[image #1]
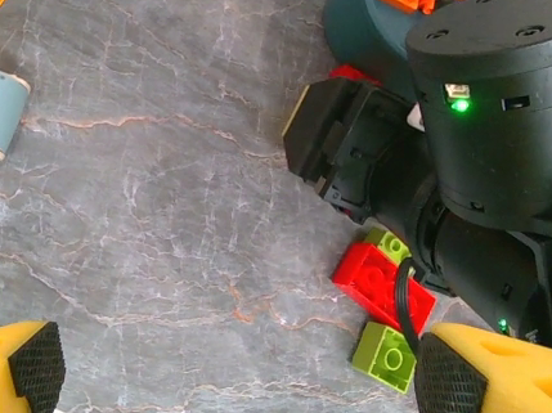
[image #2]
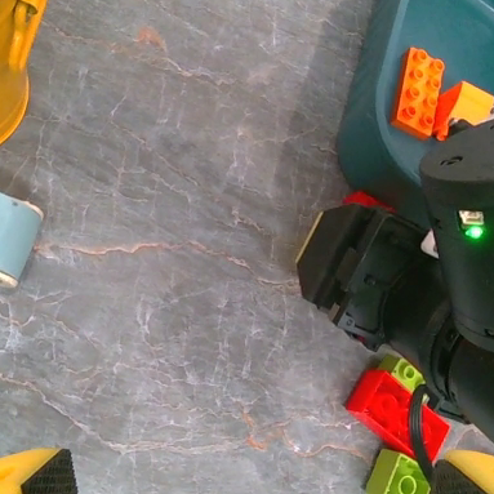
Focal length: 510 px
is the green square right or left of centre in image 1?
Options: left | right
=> right
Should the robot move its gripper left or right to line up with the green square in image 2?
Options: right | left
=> right
